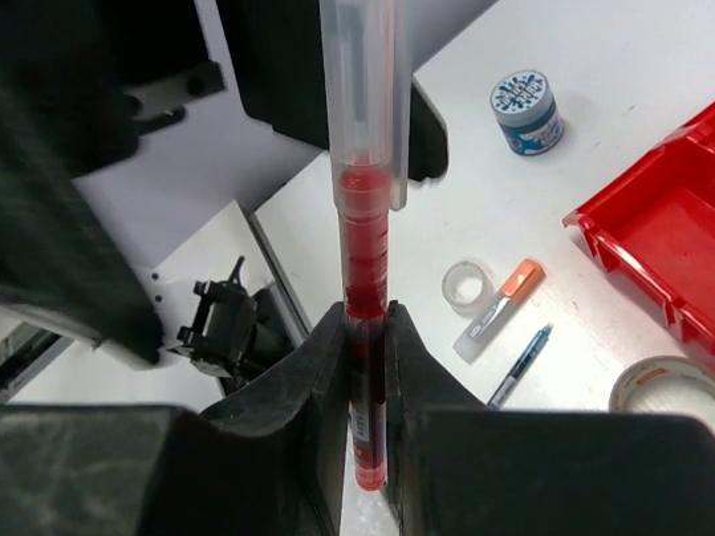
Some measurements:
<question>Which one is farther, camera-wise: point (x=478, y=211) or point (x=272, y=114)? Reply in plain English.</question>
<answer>That's point (x=478, y=211).</answer>
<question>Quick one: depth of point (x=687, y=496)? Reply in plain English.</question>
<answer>It's about 30 mm away.</answer>
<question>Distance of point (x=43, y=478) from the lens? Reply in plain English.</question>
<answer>Close to 33 mm.</answer>
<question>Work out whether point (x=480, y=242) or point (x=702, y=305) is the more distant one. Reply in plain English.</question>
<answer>Point (x=480, y=242) is further.</answer>
